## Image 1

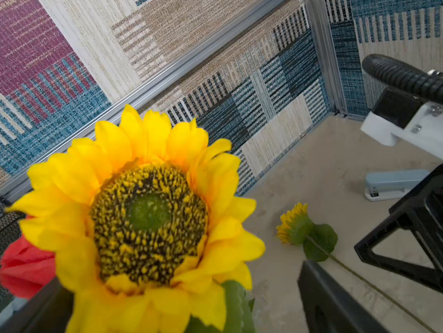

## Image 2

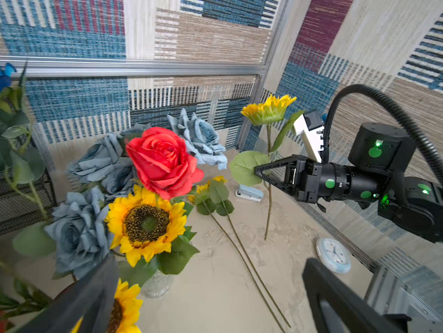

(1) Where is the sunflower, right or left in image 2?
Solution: left
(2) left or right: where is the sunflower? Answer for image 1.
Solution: right
